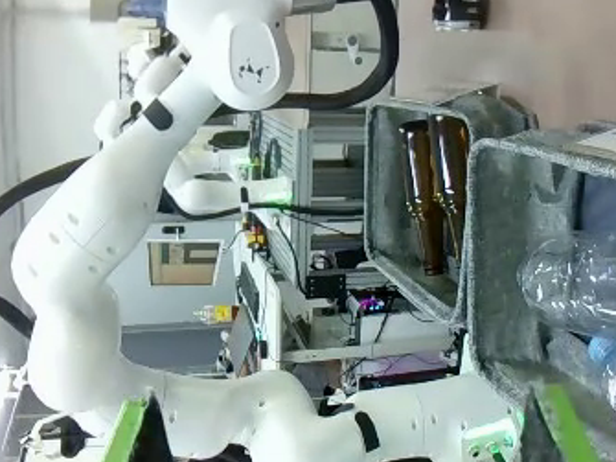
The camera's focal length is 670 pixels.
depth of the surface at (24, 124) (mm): 4920
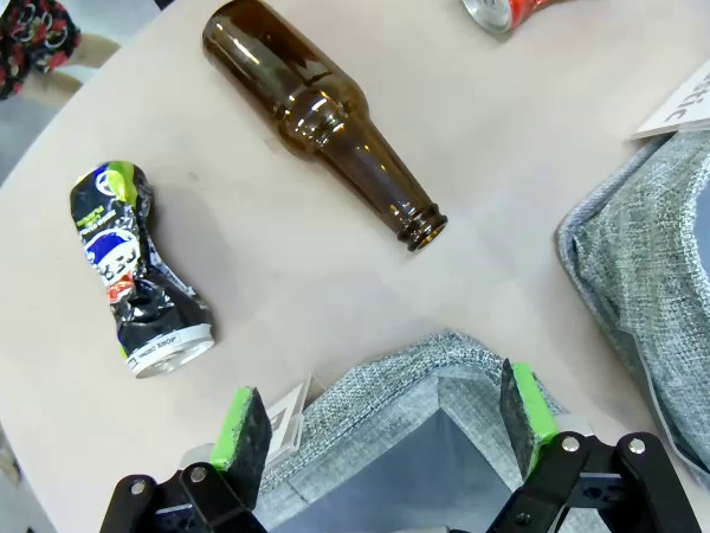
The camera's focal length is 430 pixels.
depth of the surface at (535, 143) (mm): 236
